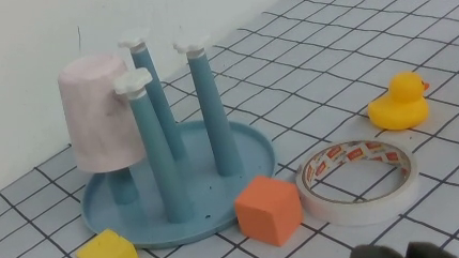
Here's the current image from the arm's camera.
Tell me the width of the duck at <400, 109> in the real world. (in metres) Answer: Around 0.054 m, I'd say.
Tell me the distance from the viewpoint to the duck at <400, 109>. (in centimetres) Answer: I'd estimate 58.2 cm.
